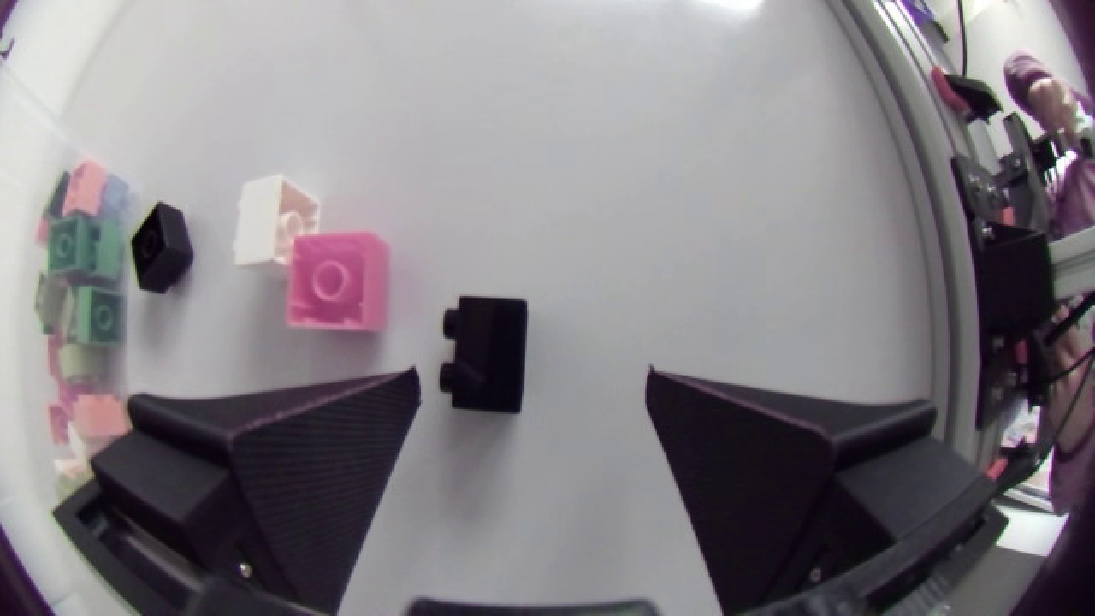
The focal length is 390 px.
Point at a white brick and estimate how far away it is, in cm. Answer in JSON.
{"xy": [276, 219], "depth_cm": 11.0}
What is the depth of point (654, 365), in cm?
13.3
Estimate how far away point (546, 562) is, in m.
0.120
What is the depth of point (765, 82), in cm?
15.6
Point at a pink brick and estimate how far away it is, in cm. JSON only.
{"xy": [337, 278], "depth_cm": 11.9}
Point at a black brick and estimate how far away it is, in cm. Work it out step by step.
Location: (483, 353)
Edges: (480, 409), (487, 298)
Apparent span = √((487 − 480)² + (409 − 298)²) = 111 px
Physical span ≈ 3.1 cm
Depth = focal length × physical span ÷ apparent span = 390 × 3.1 ÷ 111 = 10.9 cm
